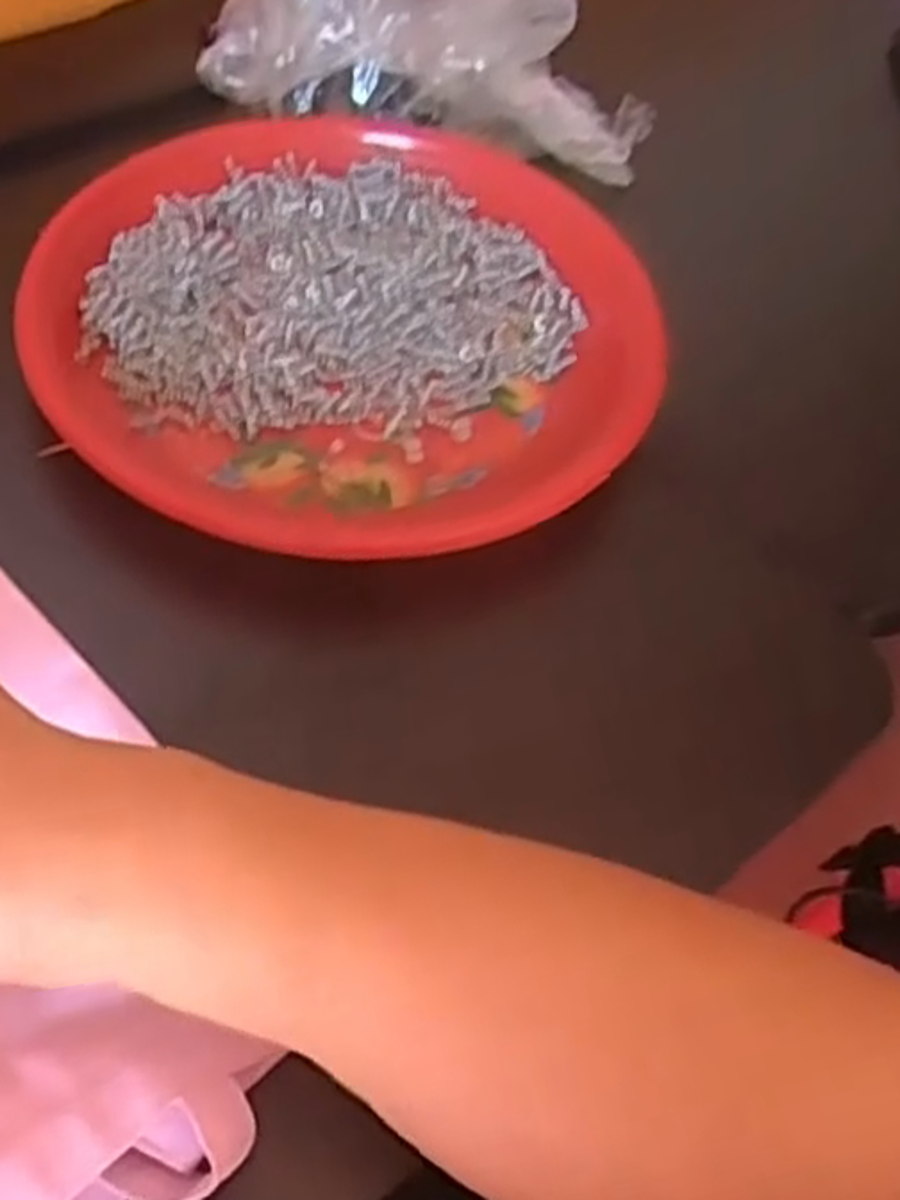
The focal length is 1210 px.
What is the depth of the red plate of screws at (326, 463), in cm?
47.9
